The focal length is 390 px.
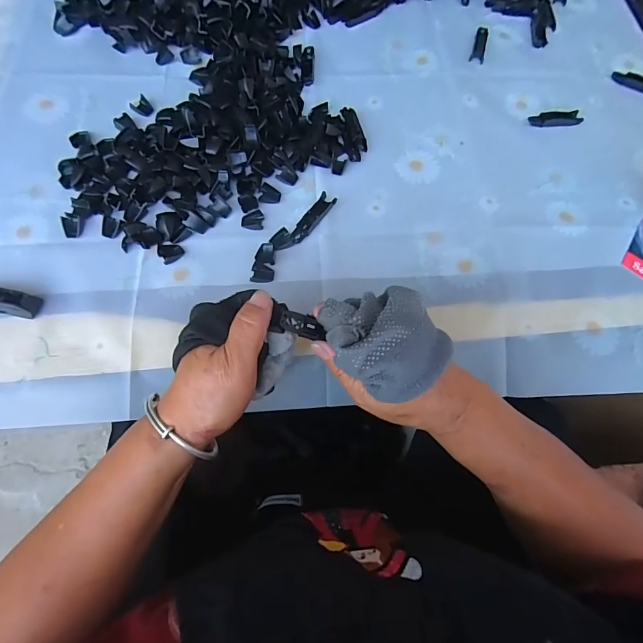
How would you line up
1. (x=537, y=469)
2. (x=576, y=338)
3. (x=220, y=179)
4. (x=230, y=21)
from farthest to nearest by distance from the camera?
1. (x=230, y=21)
2. (x=220, y=179)
3. (x=576, y=338)
4. (x=537, y=469)

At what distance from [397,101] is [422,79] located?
5.3 cm

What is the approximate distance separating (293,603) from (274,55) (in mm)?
549

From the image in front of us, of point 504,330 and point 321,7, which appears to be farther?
point 321,7

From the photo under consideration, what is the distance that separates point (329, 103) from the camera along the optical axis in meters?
0.47

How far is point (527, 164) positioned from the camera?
45.7 cm

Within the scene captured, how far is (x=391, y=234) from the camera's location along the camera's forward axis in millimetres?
420

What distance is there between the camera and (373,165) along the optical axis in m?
0.45

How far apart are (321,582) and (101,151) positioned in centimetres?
46.6

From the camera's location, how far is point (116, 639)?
21.6cm

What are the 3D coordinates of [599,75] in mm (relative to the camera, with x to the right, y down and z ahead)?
(365, -322, 511)

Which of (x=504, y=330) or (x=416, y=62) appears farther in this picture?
(x=416, y=62)

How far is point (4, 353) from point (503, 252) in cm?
49.3

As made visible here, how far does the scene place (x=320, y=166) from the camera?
44.2 centimetres

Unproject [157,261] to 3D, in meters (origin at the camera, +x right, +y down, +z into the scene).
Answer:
(-0.165, -0.060, 0.393)

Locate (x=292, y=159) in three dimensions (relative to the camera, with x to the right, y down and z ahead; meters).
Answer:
(-0.033, -0.183, 0.440)

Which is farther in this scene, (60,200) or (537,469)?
(60,200)

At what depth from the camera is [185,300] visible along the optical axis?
378 millimetres

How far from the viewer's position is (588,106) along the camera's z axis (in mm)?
490

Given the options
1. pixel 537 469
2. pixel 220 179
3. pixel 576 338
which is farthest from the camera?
pixel 220 179

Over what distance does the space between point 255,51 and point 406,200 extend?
0.853 feet

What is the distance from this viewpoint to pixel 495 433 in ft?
0.92

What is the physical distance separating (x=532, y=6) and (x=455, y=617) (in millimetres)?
736
